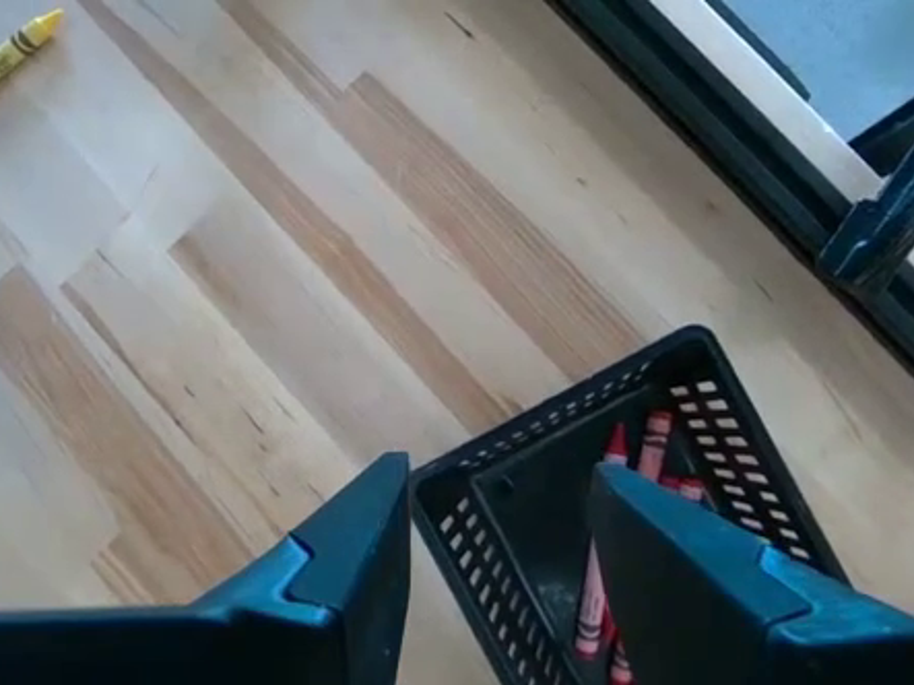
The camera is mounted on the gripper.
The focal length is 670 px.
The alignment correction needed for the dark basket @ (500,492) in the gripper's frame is 0.8cm right and 8.5cm down.
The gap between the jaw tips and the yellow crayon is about 31.0cm.
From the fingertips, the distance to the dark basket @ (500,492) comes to 16.4cm.
